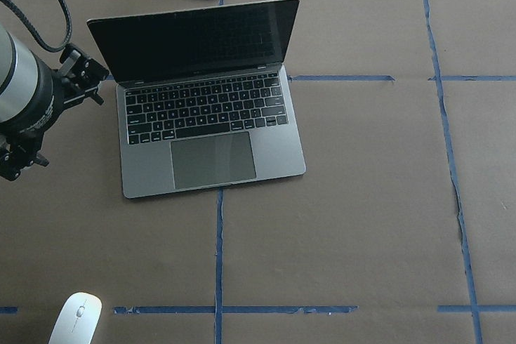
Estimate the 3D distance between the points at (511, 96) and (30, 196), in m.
0.86
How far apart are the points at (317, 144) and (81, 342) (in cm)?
48.8
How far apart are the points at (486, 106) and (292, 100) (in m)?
0.35
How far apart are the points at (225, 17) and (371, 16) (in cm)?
28.1
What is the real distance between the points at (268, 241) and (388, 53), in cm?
42.1
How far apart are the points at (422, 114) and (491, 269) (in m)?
0.28
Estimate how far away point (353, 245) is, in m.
0.79
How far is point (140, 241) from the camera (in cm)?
79.3
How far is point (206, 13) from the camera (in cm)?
93.3
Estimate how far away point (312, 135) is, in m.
0.86
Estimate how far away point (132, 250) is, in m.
0.79
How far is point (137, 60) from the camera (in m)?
0.90
